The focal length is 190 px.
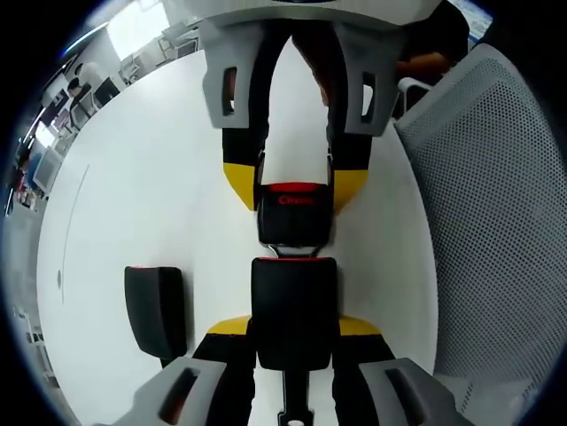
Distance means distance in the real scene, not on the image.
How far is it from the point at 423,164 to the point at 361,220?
4.48 inches

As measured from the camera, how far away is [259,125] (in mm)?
94

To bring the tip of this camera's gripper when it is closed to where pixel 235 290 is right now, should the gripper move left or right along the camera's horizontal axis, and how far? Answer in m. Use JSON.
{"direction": "left", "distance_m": 0.046}

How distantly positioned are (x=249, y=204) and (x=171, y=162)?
120mm

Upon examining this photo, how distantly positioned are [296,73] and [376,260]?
28.2 centimetres

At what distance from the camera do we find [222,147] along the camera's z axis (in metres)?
0.100

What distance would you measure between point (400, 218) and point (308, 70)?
263 mm

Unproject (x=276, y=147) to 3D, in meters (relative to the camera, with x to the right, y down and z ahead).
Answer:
(-0.015, -0.075, 0.168)

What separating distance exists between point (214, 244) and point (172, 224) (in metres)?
0.051

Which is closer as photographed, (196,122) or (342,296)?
(342,296)

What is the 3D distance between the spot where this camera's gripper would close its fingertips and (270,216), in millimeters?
68

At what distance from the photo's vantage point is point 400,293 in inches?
4.94

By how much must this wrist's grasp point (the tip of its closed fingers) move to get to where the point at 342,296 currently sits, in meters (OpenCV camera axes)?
(0.033, -0.007, 0.012)

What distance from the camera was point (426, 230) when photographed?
140 mm

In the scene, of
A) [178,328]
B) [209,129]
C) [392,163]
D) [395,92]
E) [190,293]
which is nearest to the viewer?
[395,92]

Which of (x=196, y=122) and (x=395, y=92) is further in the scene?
(x=196, y=122)

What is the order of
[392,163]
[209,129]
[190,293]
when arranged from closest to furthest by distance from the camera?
[190,293]
[392,163]
[209,129]

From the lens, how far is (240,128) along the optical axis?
92 mm

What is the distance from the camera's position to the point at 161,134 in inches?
7.40

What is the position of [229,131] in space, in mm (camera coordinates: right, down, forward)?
(-36, -54, 93)

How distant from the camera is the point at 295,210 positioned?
0.398 ft

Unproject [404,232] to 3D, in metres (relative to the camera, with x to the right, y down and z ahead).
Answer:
(0.095, 0.005, 0.140)

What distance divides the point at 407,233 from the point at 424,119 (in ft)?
0.456

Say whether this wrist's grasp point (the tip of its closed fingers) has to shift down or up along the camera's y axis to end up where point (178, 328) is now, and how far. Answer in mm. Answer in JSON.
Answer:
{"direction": "down", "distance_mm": 19}

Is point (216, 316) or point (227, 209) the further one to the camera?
point (227, 209)

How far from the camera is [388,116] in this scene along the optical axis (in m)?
0.081

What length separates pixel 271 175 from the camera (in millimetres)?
159
